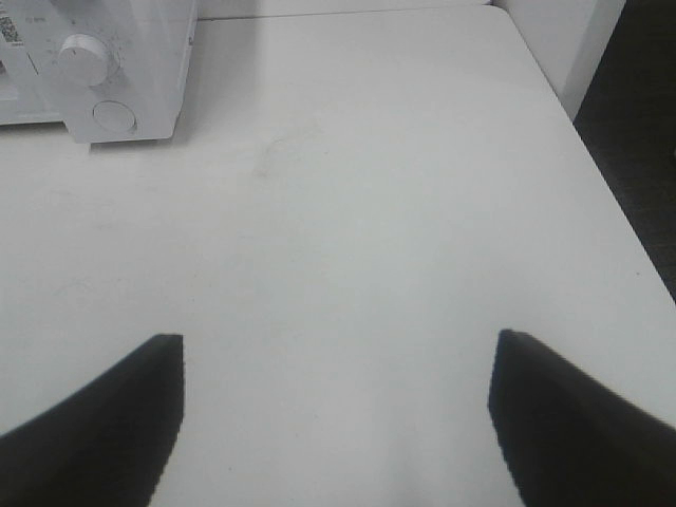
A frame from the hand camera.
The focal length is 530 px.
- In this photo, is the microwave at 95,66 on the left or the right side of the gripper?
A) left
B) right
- A)
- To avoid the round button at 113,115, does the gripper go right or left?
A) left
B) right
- B)
